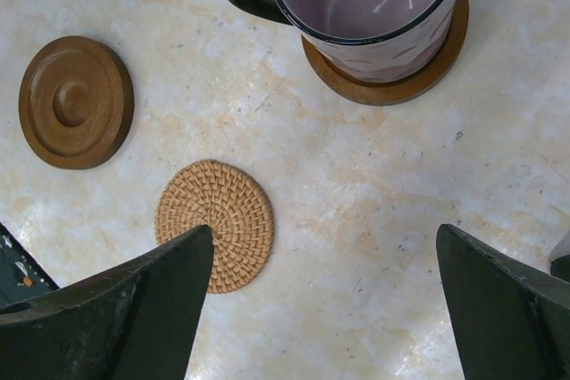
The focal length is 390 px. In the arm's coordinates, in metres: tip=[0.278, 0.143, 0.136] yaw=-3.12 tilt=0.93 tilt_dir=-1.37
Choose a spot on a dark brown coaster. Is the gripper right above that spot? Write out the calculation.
Dark brown coaster: at (75, 102)
Going straight down, the gripper lands at: (370, 216)
Gap right in the picture ≈ -0.245 m
Gap up in the picture ≈ 0.091 m
Picture right, in the arm's axes = (cos(yaw), sin(yaw)) = (cos(-3.12), sin(-3.12)) = (-1.000, -0.022)
Picture up, in the arm's axes = (-sin(yaw), cos(yaw)) = (0.022, -1.000)
Move = gap right · picture right + gap up · picture up = -0.245 · (-1.000, -0.022) + 0.091 · (0.022, -1.000) = (0.247, -0.086) m
New position = tip + move = (0.278, 0.143) + (0.247, -0.086) = (0.525, 0.057) m
Length of the move = √(0.247² + (-0.086)²) = 0.262 m
Lined up (within 0.02 m)? 0.262 ≥ 0.02, so no
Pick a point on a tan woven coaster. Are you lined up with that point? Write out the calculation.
Tan woven coaster: at (215, 213)
Going straight down, the gripper lands at: (370, 216)
Gap right in the picture ≈ -0.115 m
Gap up in the picture ≈ 0.001 m
Picture right, in the arm's axes = (cos(yaw), sin(yaw)) = (cos(-3.12), sin(-3.12)) = (-1.000, -0.022)
Picture up, in the arm's axes = (-sin(yaw), cos(yaw)) = (0.022, -1.000)
Move = gap right · picture right + gap up · picture up = -0.115 · (-1.000, -0.022) + 0.001 · (0.022, -1.000) = (0.115, 0.002) m
New position = tip + move = (0.278, 0.143) + (0.115, 0.002) = (0.393, 0.145) m
Length of the move = √(0.115² + 0.002²) = 0.115 m
Lined up (within 0.02 m)? 0.115 ≥ 0.02, so no
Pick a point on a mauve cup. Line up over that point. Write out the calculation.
Mauve cup: at (367, 14)
Going straight down, the gripper lands at: (370, 216)
Gap right in the picture ≈ 0.001 m
Gap up in the picture ≈ 0.134 m
Picture right, in the arm's axes = (cos(yaw), sin(yaw)) = (cos(-3.12), sin(-3.12)) = (-1.000, -0.022)
Picture up, in the arm's axes = (-sin(yaw), cos(yaw)) = (0.022, -1.000)
Move = gap right · picture right + gap up · picture up = 0.001 · (-1.000, -0.022) + 0.134 · (0.022, -1.000) = (0.002, -0.134) m
New position = tip + move = (0.278, 0.143) + (0.002, -0.134) = (0.280, 0.009) m
Length of the move = √(0.002² + (-0.134)²) = 0.134 m
Lined up to begin with (within 0.02 m)? 0.134 ≥ 0.02, so no
